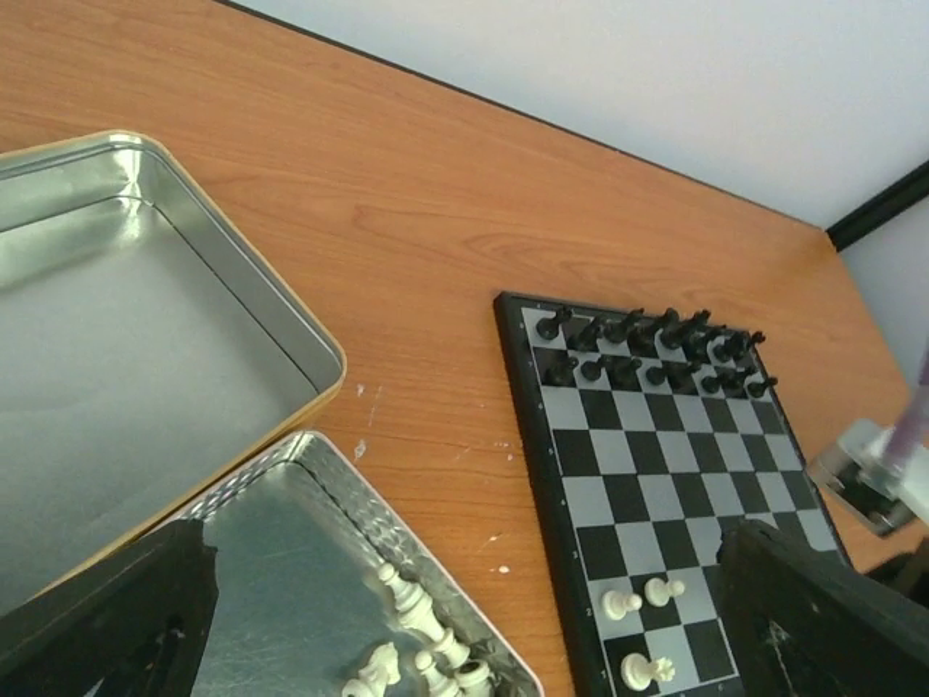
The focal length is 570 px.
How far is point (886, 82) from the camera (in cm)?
62.7
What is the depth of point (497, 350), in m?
0.411
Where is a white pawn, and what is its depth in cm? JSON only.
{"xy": [636, 671], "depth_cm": 30.9}
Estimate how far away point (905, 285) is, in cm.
76.2
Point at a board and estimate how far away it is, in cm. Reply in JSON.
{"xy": [643, 468], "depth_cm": 39.6}
